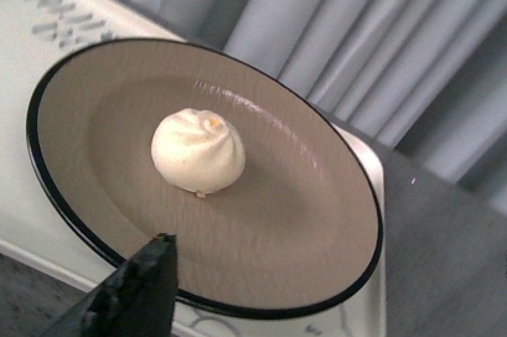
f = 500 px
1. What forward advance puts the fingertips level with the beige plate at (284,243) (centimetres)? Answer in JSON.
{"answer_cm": 15.1}
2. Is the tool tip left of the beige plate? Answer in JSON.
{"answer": false}
